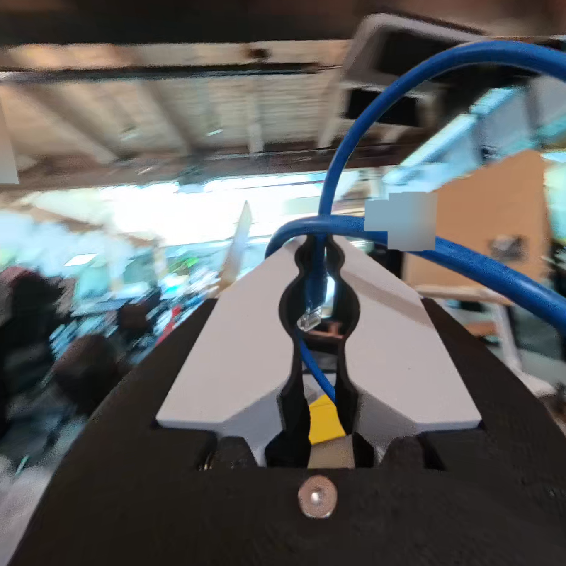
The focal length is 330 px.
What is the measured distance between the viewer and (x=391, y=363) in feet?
0.245

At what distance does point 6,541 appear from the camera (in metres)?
0.294

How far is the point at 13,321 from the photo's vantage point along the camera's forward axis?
226.2cm

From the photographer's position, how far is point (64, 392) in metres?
0.232

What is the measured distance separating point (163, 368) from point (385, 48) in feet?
2.420

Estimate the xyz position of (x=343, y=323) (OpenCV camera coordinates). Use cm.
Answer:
(2.1, 1.3, 10.9)

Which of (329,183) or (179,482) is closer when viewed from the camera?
(179,482)

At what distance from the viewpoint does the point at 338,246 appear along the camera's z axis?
0.387ft

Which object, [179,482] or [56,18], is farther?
[56,18]

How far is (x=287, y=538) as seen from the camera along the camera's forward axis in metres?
0.048

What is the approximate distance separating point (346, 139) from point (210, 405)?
0.103 meters

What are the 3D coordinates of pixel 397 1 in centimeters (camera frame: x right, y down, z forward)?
(83.1, -200.4, 218.6)

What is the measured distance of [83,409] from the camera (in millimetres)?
241

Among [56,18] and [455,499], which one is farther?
[56,18]

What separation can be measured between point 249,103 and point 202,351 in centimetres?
519.4

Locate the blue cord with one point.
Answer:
[526, 297]

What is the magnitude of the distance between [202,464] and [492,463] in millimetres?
50

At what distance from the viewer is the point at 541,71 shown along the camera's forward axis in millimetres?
81
